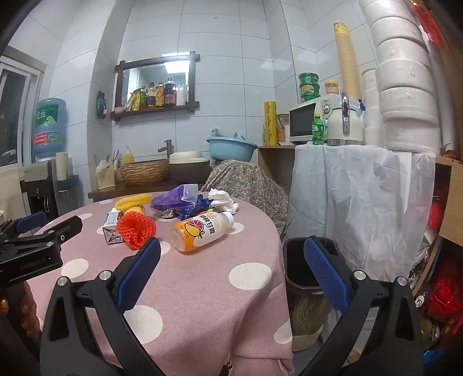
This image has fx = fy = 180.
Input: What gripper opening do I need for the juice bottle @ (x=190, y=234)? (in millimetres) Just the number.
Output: 56
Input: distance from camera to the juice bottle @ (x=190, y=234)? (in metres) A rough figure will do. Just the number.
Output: 0.30
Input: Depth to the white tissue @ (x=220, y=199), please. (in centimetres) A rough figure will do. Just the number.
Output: 51
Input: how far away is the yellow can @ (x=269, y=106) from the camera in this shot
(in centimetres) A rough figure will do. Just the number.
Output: 124
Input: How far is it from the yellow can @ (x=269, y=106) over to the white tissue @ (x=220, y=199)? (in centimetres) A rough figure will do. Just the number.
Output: 103
